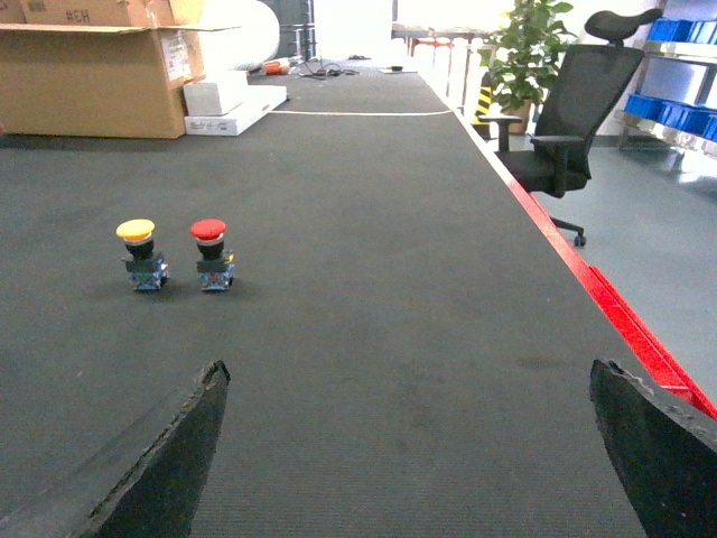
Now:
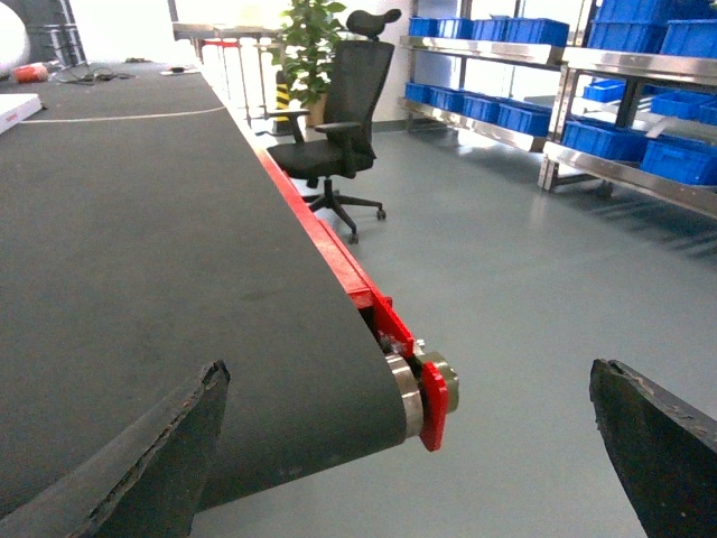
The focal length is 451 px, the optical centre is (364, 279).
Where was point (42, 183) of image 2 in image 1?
[290, 175]
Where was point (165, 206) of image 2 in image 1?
[407, 219]
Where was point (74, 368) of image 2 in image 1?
[342, 411]
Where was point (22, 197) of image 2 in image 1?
[276, 188]
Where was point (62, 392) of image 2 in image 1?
[333, 442]
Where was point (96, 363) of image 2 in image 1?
[364, 412]
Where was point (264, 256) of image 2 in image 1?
[532, 305]
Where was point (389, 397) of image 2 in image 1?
out of view
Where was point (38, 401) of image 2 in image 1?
[310, 447]
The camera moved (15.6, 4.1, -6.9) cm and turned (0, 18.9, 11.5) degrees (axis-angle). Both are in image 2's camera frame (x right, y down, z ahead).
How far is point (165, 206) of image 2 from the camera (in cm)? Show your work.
Same point in image 1: (407, 219)
Lens distortion: small
Without the rotation = (407, 219) rotated by (0, -18.9, -11.5) degrees = (244, 225)
Disparity in x = 244 - 165 = 79 px
Pixels from centre = 244 - 364 = -120 px
Depth = (focal length × move right - pixels from centre × move ahead) / disparity = (451 × 15.6 - (-120) × (-6.9)) / 79 = (7035.6 - 828) / 79 = 6207.6 / 79 = 78.6 cm
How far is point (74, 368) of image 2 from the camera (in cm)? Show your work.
Same point in image 1: (342, 411)
Lens distortion: small
Without the rotation = (342, 411) rotated by (0, -18.9, -11.5) degrees = (215, 437)
Disparity in x = 215 - 74 = 141 px
Pixels from centre = 215 - 364 = -149 px
Depth = (focal length × move right - pixels from centre × move ahead) / disparity = (451 × 15.6 - (-149) × (-6.9)) / 141 = (7035.6 - 1028.1) / 141 = 6007.5 / 141 = 42.6 cm
